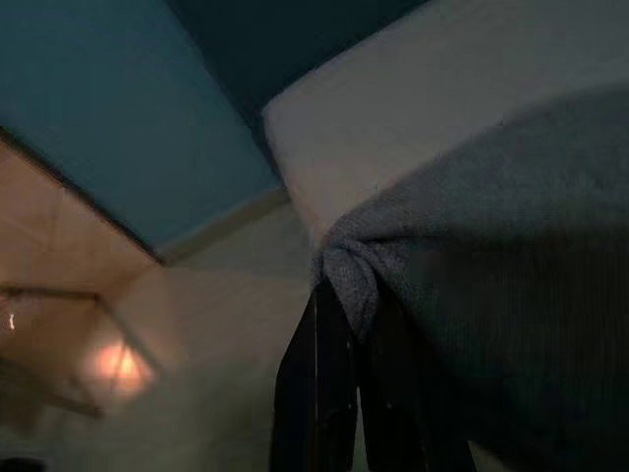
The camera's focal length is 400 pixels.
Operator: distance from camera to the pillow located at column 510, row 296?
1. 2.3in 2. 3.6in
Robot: 2
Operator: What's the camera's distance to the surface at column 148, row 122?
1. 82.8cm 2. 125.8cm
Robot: 1
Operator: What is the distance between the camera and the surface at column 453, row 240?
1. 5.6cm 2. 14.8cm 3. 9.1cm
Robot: 3
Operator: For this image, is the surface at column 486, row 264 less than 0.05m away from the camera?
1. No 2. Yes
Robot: 1
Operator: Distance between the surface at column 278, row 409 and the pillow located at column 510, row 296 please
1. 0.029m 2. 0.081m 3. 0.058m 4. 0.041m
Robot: 3
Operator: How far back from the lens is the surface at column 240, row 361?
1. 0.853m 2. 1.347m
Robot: 1
